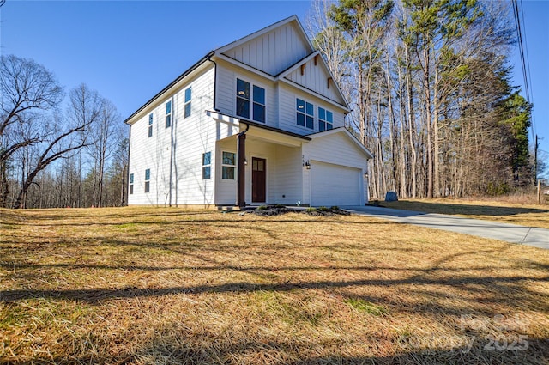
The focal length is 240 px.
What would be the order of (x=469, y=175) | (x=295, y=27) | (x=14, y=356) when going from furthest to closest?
(x=469, y=175), (x=295, y=27), (x=14, y=356)

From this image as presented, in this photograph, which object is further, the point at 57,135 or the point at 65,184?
the point at 65,184

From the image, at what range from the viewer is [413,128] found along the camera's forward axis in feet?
74.1

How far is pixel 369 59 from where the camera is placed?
2102 centimetres

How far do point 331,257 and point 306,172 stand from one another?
697 cm

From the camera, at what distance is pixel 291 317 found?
1721 mm

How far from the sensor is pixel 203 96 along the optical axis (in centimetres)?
951

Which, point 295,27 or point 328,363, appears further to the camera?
point 295,27

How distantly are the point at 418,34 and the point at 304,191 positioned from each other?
18050mm

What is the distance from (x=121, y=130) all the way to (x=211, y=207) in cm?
2498

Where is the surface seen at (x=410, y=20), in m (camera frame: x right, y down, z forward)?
(11.03, -13.15, 19.55)

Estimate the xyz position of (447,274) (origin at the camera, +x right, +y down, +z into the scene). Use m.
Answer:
(2.05, 1.09, 2.85)

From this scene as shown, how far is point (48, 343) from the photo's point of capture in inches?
51.0

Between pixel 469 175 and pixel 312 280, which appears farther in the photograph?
pixel 469 175

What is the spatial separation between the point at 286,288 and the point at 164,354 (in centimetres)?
111

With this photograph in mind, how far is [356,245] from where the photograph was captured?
12.7 feet

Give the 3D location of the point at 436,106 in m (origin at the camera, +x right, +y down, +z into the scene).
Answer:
(13.09, -6.18, 19.52)

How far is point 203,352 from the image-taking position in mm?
1331

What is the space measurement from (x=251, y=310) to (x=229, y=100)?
28.7ft

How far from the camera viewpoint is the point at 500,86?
76.7 ft

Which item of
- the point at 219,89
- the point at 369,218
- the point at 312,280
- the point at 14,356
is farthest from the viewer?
the point at 219,89

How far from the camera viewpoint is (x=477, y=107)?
68.3ft

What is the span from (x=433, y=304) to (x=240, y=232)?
120 inches
